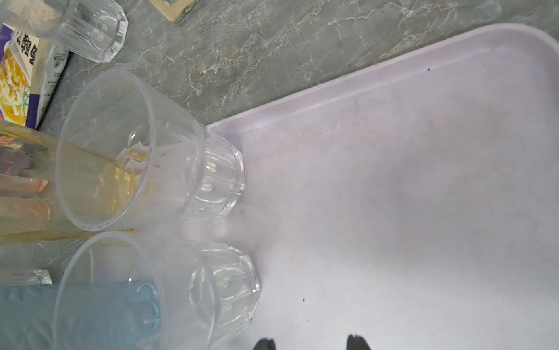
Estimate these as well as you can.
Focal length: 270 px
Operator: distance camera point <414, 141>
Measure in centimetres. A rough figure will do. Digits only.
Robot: 16
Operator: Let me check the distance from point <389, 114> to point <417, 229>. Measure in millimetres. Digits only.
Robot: 72
